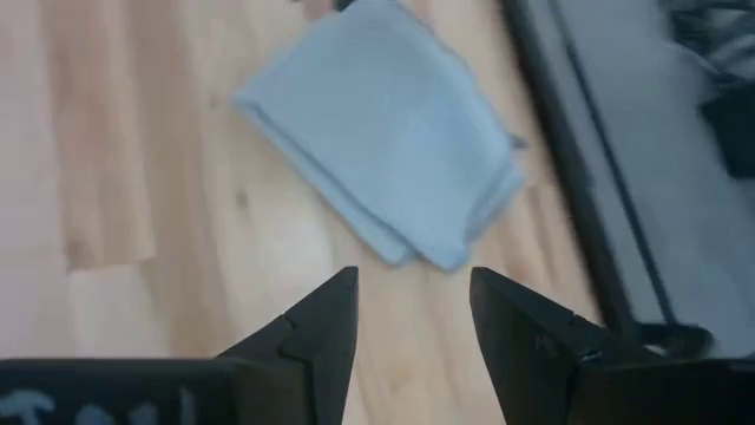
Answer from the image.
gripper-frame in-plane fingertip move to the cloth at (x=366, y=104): Left by 2.2 centimetres, up by 2.9 centimetres.
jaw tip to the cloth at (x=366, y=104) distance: 24.0 centimetres.
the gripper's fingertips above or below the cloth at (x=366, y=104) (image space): Below.
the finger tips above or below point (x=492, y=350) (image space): Above.
